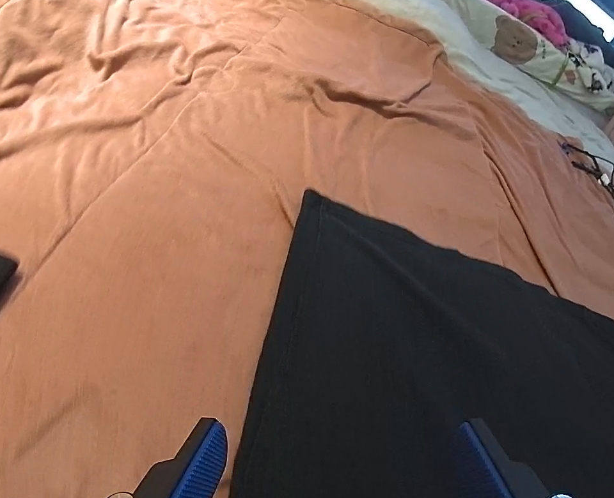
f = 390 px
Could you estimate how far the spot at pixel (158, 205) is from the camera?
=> 296 millimetres.
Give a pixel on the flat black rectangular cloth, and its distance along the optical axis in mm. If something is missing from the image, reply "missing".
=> (431, 387), 251 millimetres
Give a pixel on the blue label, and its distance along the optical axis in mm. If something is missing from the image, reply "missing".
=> missing
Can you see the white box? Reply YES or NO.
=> NO.
